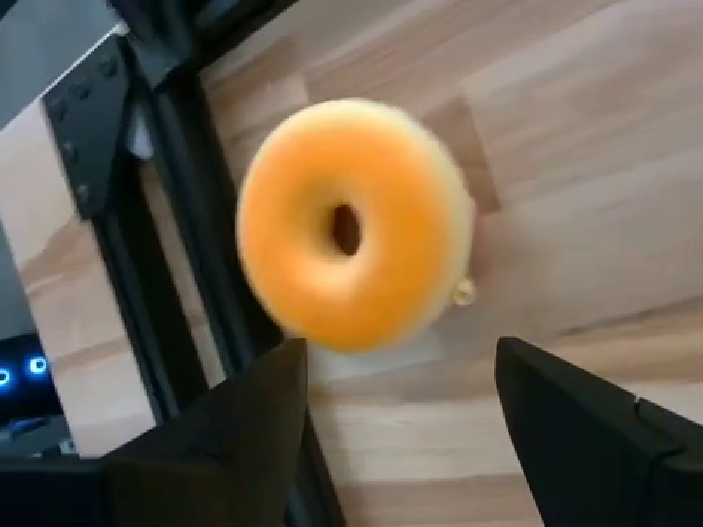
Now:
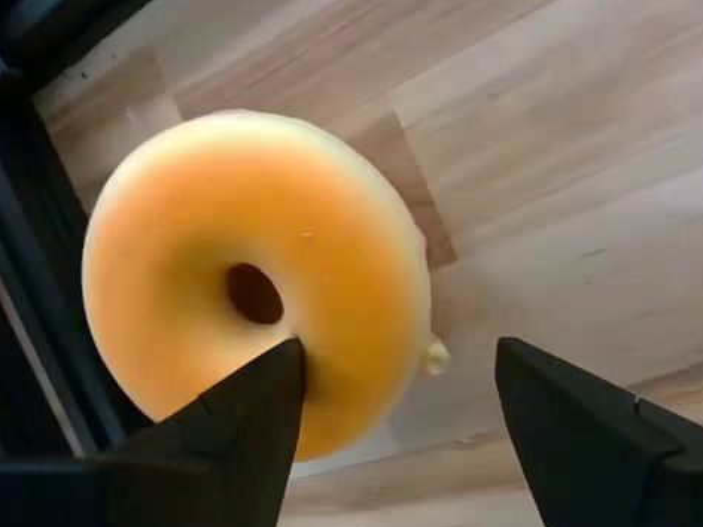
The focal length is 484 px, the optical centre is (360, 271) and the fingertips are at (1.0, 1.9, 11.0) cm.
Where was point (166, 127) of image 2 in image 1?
[295, 100]
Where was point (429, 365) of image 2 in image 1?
[458, 298]
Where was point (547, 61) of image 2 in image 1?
[589, 57]
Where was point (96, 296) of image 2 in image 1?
[247, 220]
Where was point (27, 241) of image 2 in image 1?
[189, 177]
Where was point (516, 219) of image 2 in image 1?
[550, 180]
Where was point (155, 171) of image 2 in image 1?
[293, 141]
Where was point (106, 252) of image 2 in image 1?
[258, 192]
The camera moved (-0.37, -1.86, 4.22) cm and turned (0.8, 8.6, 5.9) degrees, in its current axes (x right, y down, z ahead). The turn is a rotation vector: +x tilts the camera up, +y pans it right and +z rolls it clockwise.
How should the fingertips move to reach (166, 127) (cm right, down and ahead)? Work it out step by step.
Match in image 1: (295, 100)
Lens distortion: small
With the camera's turn undone = (295, 100) rotated by (-0.8, -8.6, -5.9) degrees = (202, 113)
Parallax in x = 202 - 166 = 36 px
Pixels from centre = 202 - 360 = -158 px
Depth = (focal length * move right - pixels from centre * move ahead) / parallax = (484 * (-0.37) - (-158) * 4.22) / 36 = (-179.08 - (-666.76)) / 36 = 487.68 / 36 = 13.5 cm
Right of the camera = (x - centre x) * depth / focal length = (166 - 360) * 13.5 / 484 = -5.4 cm
Down from the camera = (y - centre y) * depth / focal length = (127 - 271) * 13.5 / 484 = -4.0 cm
Offset = (right, down, depth) - fingertips = (-5.4, -4.0, 13.5) - (1.0, 1.9, 11.0) = (-6.4, -5.9, 2.5) cm
If I closed now, would that point be between the fingertips? no
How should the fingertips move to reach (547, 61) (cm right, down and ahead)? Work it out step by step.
Match in image 1: (589, 57)
Lens distortion: small
With the camera's turn undone = (589, 57) rotated by (-0.8, -8.6, -5.9) degrees = (483, 59)
Parallax in x = 483 - 547 = -64 px
Pixels from centre = 483 - 360 = 123 px
Depth = (focal length * move right - pixels from centre * move ahead) / parallax = (484 * (-0.37) - 123 * 4.22) / (-64) = (-179.08 - 519.06) / (-64) = -698.14 / (-64) = 10.9 cm
Right of the camera = (x - centre x) * depth / focal length = (547 - 360) * 10.9 / 484 = 4.2 cm
Down from the camera = (y - centre y) * depth / focal length = (61 - 271) * 10.9 / 484 = -4.7 cm
Offset = (right, down, depth) - fingertips = (4.2, -4.7, 10.9) - (1.0, 1.9, 11.0) = (3.2, -6.6, -0.1) cm
If I closed now, would that point be between the fingertips? no
